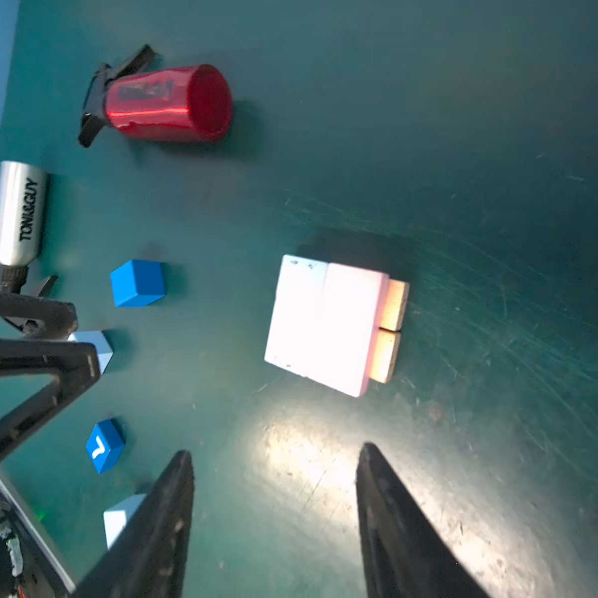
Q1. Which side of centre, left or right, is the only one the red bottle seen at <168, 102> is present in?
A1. left

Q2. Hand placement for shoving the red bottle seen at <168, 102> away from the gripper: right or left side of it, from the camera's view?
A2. right

